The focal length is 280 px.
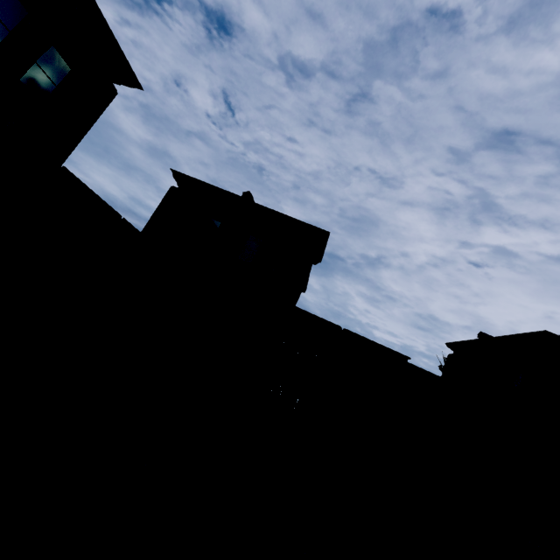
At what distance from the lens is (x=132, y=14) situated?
248ft

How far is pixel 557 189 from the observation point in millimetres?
72938

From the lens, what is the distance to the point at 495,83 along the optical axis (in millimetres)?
74250

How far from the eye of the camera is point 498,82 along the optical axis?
74000 mm

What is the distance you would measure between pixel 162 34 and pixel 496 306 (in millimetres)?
120426

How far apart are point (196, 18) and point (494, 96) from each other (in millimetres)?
84372

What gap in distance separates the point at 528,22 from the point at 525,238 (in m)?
52.8

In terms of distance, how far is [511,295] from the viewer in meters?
77.2

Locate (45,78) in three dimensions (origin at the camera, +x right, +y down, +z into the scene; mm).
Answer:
(-8489, -7288, 10117)

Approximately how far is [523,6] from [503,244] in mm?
57565

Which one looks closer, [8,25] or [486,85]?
[8,25]

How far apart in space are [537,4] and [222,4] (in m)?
79.0

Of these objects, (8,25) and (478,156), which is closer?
(8,25)

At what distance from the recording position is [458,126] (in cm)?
7912

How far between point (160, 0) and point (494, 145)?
325 ft

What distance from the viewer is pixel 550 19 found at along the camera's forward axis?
67.2m

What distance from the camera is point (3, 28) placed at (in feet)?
28.3

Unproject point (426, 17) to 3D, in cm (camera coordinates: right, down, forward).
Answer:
(3890, -6978, 7431)

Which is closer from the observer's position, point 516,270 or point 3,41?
point 3,41

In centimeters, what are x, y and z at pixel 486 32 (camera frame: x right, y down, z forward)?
(5312, -6345, 7188)

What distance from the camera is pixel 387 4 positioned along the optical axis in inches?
2965
